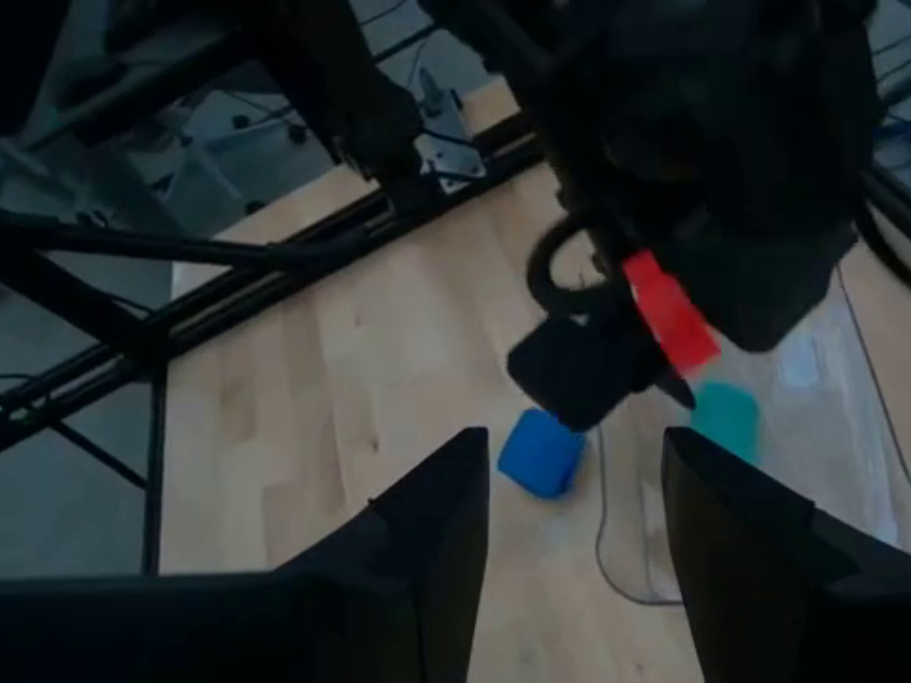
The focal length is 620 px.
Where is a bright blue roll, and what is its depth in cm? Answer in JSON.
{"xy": [543, 446], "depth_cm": 45.7}
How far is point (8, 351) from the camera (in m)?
2.430
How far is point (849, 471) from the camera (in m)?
0.413
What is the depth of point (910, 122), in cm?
145.0
